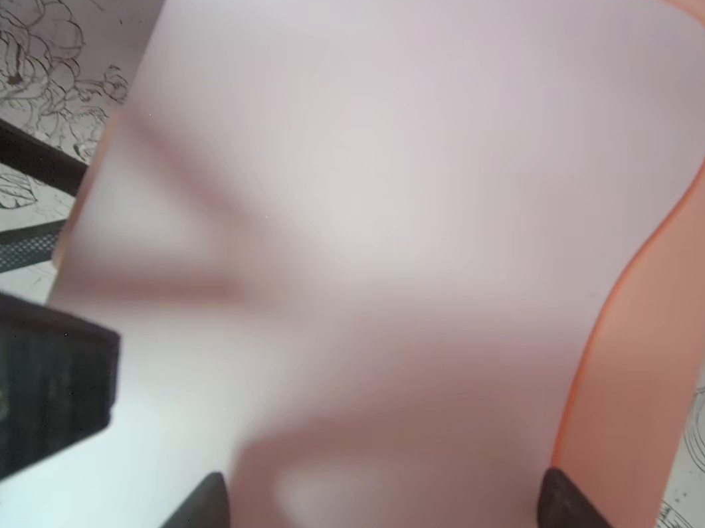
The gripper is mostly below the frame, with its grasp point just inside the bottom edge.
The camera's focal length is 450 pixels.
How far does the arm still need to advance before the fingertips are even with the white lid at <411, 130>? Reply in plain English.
Only counting the approach direction, the white lid at <411, 130> is forward of the fingertip plane by 4.1 centimetres.
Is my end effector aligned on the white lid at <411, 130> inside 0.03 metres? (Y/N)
N
